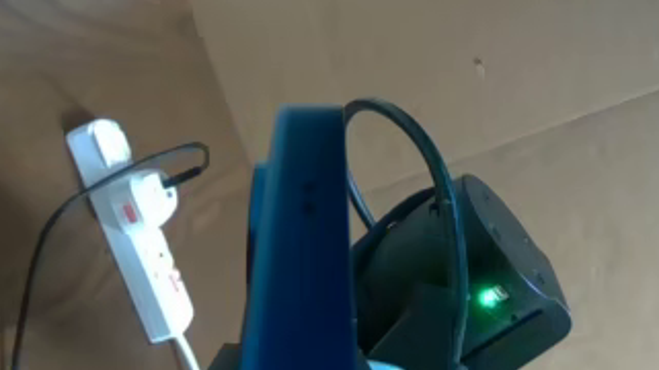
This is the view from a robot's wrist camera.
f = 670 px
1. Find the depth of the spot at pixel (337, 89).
Around 945 mm.
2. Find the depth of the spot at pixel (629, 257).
Around 897 mm.
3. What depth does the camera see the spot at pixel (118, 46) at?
Around 726 mm.
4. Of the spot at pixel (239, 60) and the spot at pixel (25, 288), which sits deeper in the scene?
The spot at pixel (239, 60).
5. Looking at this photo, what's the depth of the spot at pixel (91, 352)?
Around 521 mm.
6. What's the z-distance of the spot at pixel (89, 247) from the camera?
Around 560 mm.
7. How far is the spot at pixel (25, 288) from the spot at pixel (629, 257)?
Around 743 mm.
